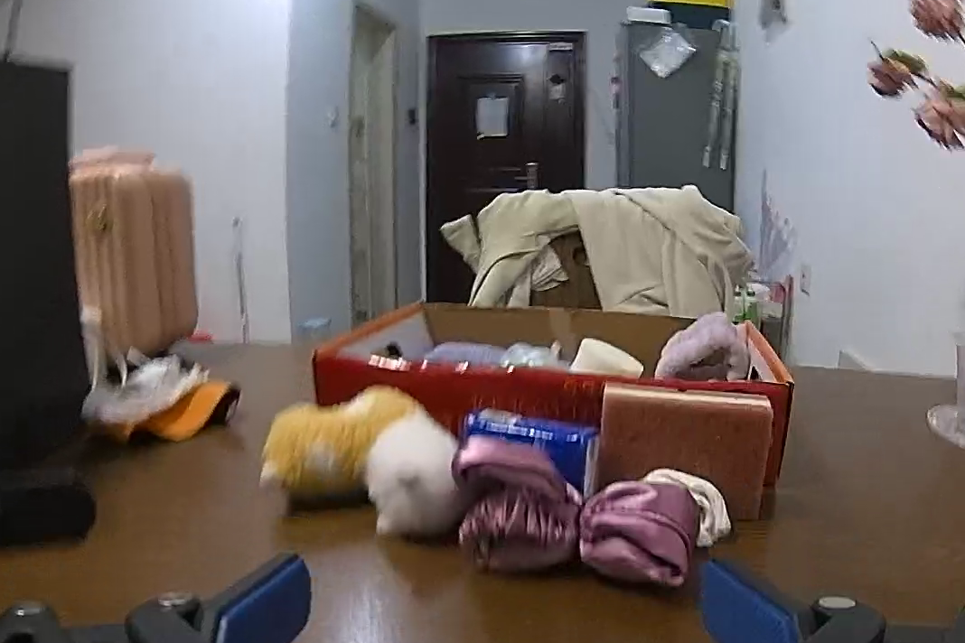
From this vantage point, how far off is the purple satin cloth seen at 639,529? Report lengths in millimetres. Format: JSON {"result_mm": 300}
width of the purple satin cloth seen at 639,529? Report lengths in millimetres. Format: JSON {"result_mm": 55}
From this vantage point, how far off is the box seen at 368,367? Report lengths in millimetres. Format: JSON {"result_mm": 454}
